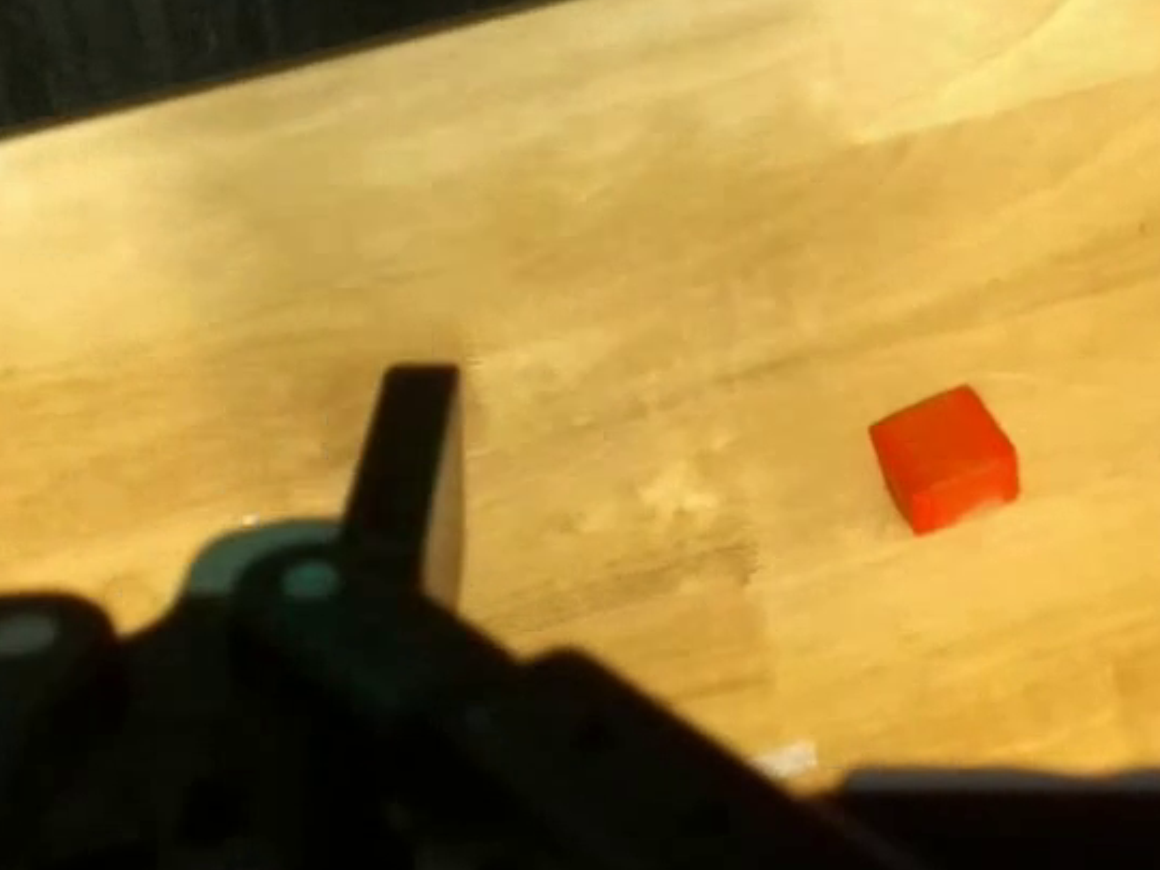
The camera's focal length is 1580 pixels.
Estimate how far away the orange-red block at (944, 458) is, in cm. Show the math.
True size: about 4.8 cm
Opposite edges: (885, 482), (1005, 435)
Apparent size = sqrt((1005 - 885)^2 + (482 - 435)^2) = 129 px
Depth = focal length * true size / apparent size = 1580 * 4.8 / 129 = 58.8 cm
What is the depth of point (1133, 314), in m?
0.597
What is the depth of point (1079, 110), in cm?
56.9
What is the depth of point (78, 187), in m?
0.522
